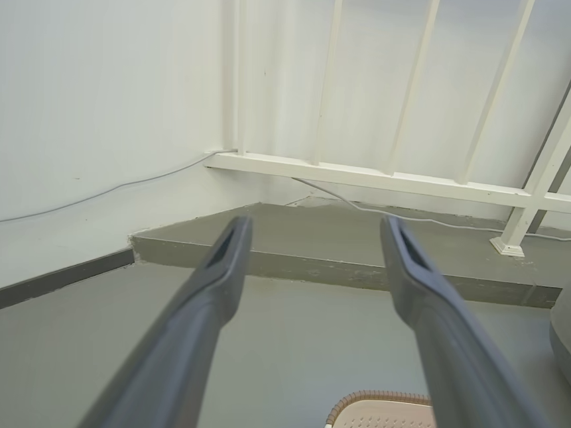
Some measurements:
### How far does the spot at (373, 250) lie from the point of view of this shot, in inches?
roughly 33.0 in

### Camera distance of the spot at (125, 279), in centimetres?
roughly 77.7 cm

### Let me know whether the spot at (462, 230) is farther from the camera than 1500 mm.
nope

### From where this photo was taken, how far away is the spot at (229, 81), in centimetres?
roughly 75.7 cm

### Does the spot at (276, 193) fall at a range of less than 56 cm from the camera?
nope

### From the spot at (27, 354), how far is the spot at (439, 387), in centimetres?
roughly 75.9 cm

